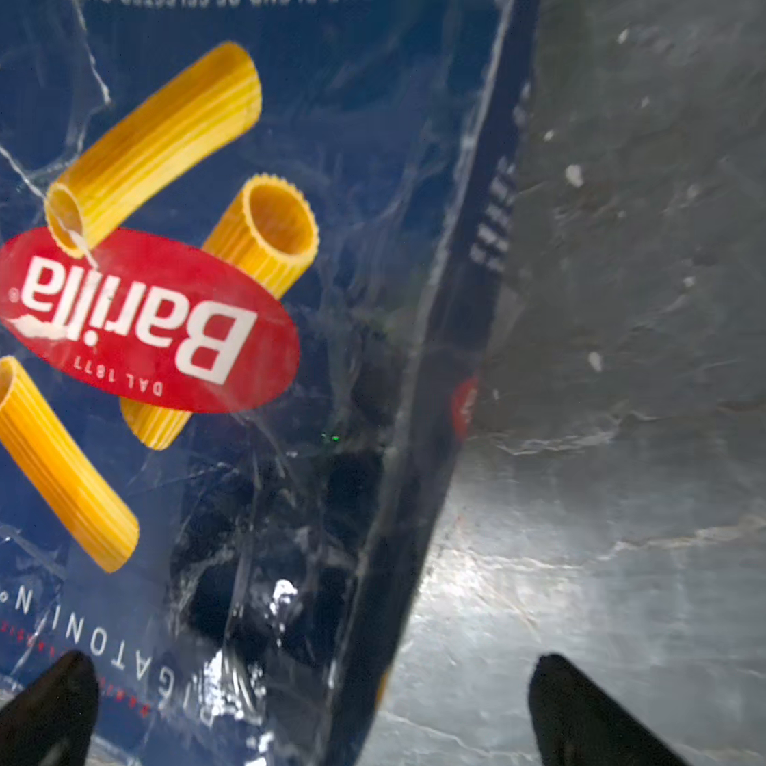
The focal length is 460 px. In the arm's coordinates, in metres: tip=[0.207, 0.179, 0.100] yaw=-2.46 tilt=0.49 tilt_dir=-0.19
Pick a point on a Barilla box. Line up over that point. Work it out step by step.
Barilla box: at (195, 197)
Spot straight below the gripper: (322, 673)
Gap right in the picture: about -0.029 m
Gap up in the picture: about 0.092 m
Picture right, in the arm's axes = (cos(yaw), sin(yaw)) = (cos(-2.46), sin(-2.46)) = (-0.777, -0.630)
Picture up, in the arm's axes = (-sin(yaw), cos(yaw)) = (0.630, -0.777)
Move = gap right * picture right + gap up * picture up = -0.029 * (-0.777, -0.630) + 0.092 * (0.630, -0.777) = (0.080, -0.053) m
Target = tip + move = (0.207, 0.179) + (0.080, -0.053) = (0.287, 0.126) m
Length of the move = sqrt(0.080^2 + (-0.053)^2) = 0.096 m
Already lined up (within 0.02 m)? 0.096 >= 0.02, so no
